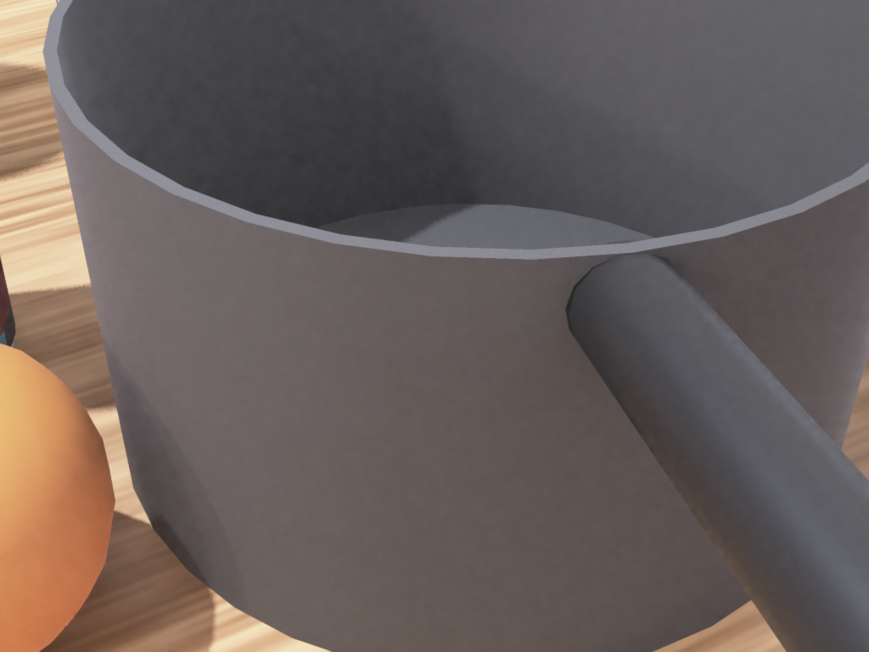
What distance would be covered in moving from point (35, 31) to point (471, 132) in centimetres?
22.3

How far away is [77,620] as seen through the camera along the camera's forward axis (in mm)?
327

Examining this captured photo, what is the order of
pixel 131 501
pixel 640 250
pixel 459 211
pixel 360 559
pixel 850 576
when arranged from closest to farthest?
pixel 850 576 → pixel 640 250 → pixel 360 559 → pixel 131 501 → pixel 459 211

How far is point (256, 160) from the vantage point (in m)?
0.423

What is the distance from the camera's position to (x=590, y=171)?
447mm

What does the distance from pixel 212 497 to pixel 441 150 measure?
178 mm

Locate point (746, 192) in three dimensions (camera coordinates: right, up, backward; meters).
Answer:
(0.091, 0.039, -0.412)

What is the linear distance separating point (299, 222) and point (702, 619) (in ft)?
0.625

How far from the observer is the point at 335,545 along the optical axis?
296 millimetres

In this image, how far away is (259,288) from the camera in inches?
10.22

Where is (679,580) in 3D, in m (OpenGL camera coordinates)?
(0.053, -0.056, -0.308)

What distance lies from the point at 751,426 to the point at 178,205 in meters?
0.118

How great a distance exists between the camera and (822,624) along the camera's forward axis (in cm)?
16.3

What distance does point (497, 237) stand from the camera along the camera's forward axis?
44.8cm

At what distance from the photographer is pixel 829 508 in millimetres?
174

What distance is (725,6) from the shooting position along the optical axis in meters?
0.393

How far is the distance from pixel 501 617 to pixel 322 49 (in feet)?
0.630

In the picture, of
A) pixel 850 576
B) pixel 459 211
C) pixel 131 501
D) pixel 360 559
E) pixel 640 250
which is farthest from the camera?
pixel 459 211

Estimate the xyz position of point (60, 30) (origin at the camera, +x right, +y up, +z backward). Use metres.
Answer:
(-0.083, 0.065, -0.313)

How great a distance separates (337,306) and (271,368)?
0.081 feet

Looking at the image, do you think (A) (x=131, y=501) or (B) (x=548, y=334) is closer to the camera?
(B) (x=548, y=334)

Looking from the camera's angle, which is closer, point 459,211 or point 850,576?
point 850,576

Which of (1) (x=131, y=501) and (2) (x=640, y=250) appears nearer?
(2) (x=640, y=250)
